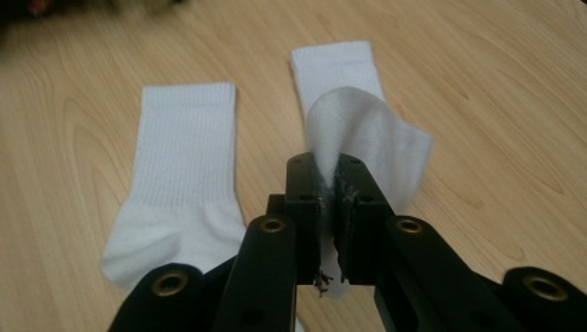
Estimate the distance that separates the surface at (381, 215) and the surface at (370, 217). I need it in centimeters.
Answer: 0.3 cm
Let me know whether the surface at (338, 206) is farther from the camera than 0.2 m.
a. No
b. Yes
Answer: a
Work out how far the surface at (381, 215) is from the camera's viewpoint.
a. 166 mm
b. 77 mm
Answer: b
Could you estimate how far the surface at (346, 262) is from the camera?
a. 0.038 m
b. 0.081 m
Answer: b
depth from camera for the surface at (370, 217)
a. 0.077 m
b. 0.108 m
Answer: a
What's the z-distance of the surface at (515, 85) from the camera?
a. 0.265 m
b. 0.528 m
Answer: a
